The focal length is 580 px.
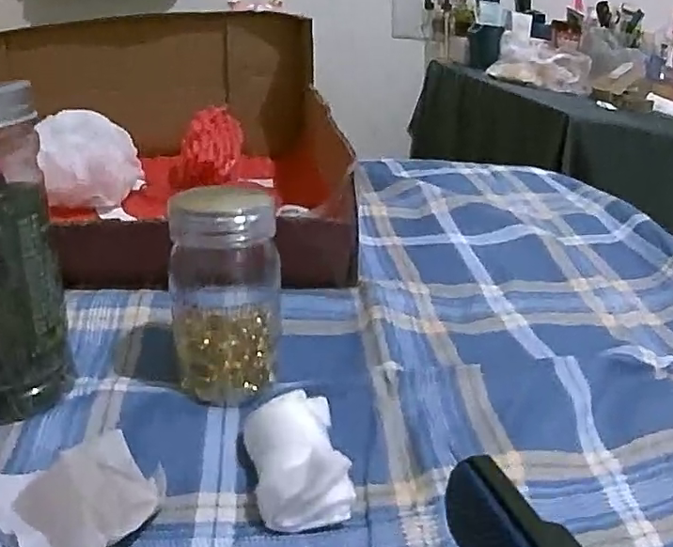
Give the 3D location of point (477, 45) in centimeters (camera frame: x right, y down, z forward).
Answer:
(34.5, -51.6, 123.1)

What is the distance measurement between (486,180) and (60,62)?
0.408 meters

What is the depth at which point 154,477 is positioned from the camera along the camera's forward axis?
7.14 inches

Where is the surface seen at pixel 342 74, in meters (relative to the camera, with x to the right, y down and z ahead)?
(0.030, -0.492, 1.381)

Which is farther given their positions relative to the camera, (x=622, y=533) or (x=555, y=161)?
(x=555, y=161)

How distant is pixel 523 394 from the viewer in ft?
0.746

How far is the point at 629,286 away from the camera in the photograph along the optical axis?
0.350 metres

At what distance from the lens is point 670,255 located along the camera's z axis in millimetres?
364

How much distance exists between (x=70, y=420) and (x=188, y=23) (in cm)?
39.8

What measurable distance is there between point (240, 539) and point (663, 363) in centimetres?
22.5

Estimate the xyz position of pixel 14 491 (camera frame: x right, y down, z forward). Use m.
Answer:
(-0.105, 0.074, 0.161)

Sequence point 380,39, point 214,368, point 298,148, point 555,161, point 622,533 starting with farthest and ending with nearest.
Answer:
point 380,39
point 555,161
point 298,148
point 214,368
point 622,533

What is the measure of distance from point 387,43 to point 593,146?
71.4cm

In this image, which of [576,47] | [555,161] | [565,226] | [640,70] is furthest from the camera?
[576,47]

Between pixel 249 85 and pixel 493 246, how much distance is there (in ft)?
0.881

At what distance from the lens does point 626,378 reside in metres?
0.245

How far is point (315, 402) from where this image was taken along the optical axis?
0.200m

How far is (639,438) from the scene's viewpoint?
0.212 m

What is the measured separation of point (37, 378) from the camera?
19.8 cm

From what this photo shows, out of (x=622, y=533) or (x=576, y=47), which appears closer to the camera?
(x=622, y=533)

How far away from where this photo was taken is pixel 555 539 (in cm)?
8.3

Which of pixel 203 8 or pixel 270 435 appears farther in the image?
pixel 203 8

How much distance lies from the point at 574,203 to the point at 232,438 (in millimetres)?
386
